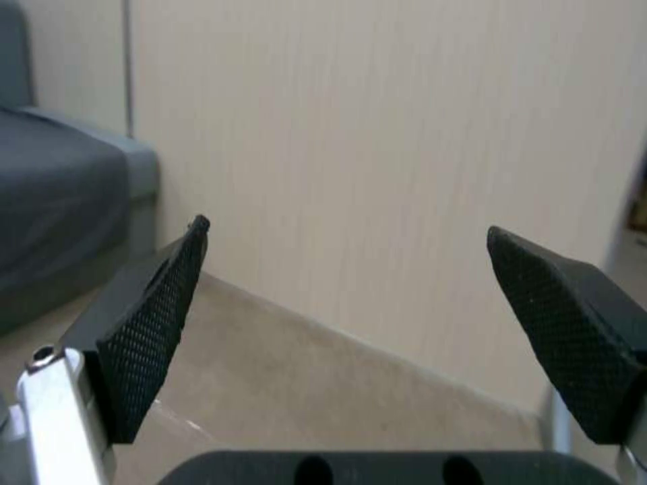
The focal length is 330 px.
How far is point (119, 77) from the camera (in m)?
1.04
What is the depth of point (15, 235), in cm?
68.7
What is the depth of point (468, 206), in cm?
79.2
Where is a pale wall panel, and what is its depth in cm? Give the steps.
Pixel: (377, 168)
Edge pixels: (164, 206), (623, 206)
Apparent size = 623 − 164 = 459 px
Physical size ≈ 121.9 cm
Distance = focal length × physical size ÷ apparent size = 330 × 121.9 ÷ 459 = 87.6 cm
